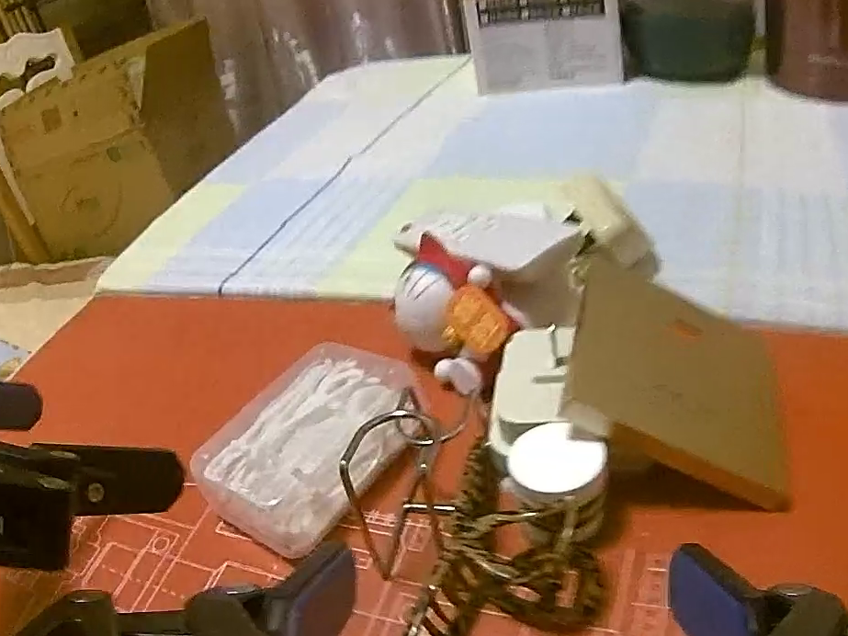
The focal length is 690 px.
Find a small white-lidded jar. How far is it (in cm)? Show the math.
Position in the image: (557, 471)
Endpoints: (557, 422), (557, 536)
Span in the image = 536 − 422 = 114 px
True span ≈ 3.8 cm
Depth = focal length × true span ÷ span in the image = 690 × 3.8 ÷ 114 = 23.0 cm
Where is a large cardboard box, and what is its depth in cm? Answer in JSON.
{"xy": [102, 147], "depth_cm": 99.6}
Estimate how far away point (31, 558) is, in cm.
12.7
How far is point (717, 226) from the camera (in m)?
0.368
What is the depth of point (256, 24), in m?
1.491
